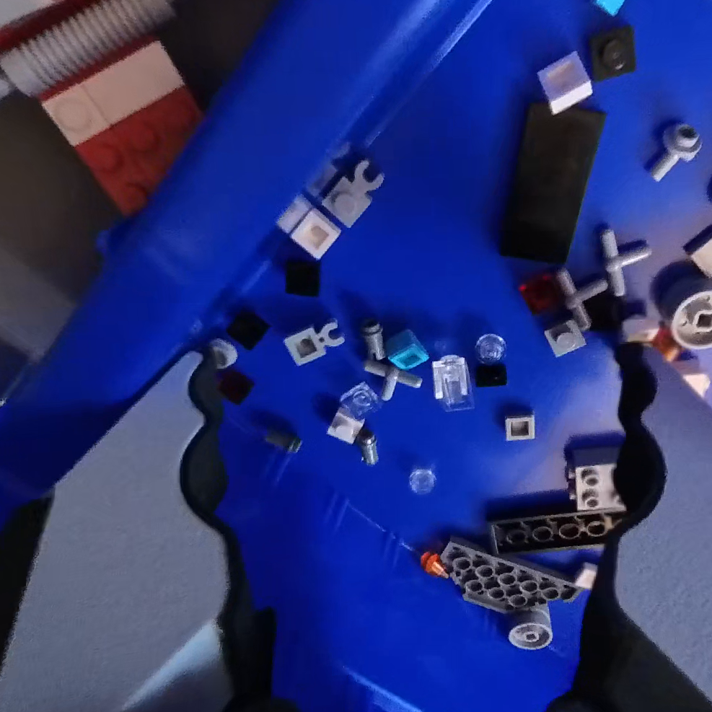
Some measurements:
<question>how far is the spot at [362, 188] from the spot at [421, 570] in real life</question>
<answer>12.2 cm</answer>
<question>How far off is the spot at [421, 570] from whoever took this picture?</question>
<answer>18.5 cm</answer>
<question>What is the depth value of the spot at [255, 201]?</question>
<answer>9.2 cm</answer>
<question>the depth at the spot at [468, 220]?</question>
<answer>13.5 cm</answer>
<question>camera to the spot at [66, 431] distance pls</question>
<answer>12.2 cm</answer>
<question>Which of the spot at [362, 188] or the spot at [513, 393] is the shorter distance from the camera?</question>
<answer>the spot at [362, 188]</answer>
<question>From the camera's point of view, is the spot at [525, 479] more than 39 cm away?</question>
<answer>no</answer>
